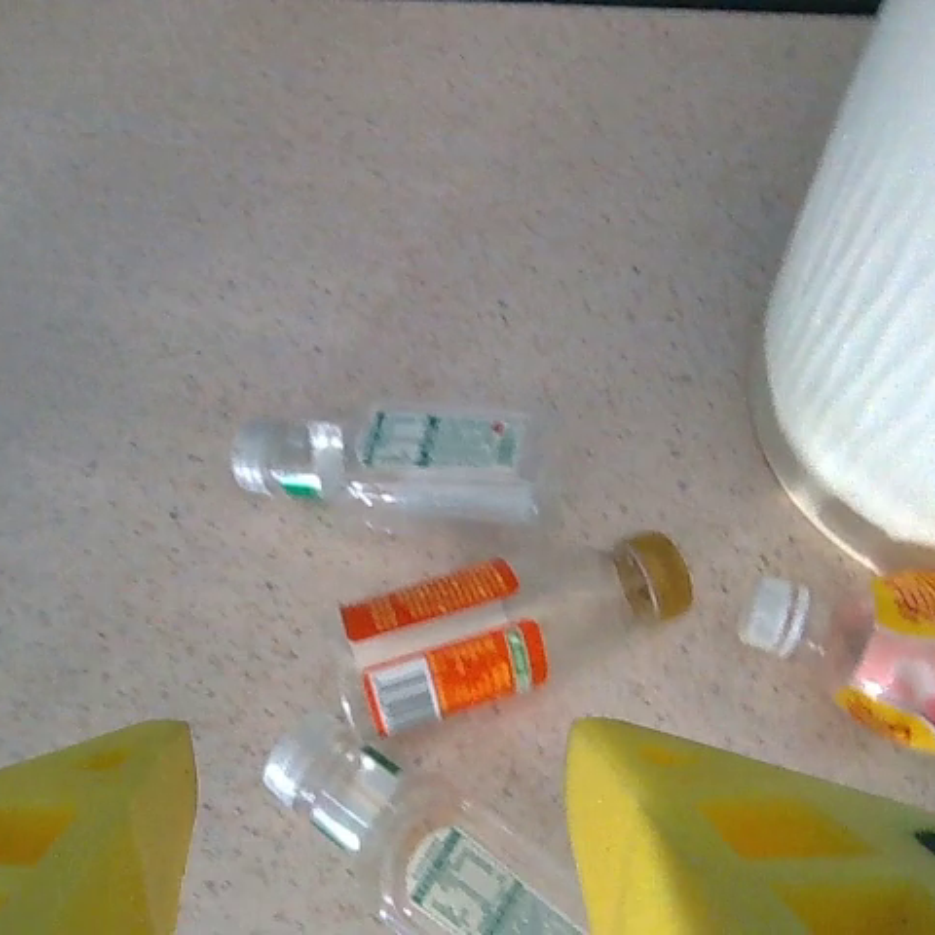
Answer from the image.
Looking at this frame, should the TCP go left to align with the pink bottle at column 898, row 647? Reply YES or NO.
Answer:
NO
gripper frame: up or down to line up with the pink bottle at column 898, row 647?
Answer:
down
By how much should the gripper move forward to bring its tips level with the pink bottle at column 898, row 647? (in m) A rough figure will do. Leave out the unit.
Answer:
0.16
